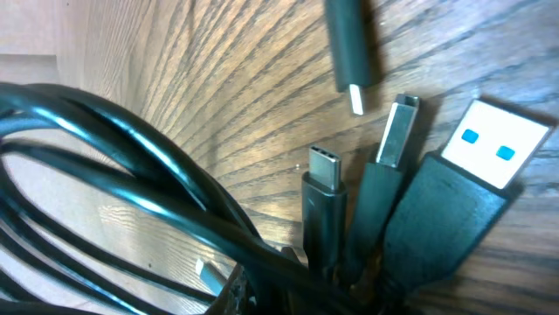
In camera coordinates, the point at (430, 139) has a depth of 6.3 cm.
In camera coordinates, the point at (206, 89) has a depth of 13.6 cm.
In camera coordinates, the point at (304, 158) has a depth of 9.5 cm.
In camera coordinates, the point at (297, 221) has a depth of 10.5 cm.
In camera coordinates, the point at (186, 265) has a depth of 22.8 cm.
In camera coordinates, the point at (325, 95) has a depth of 8.2 cm.
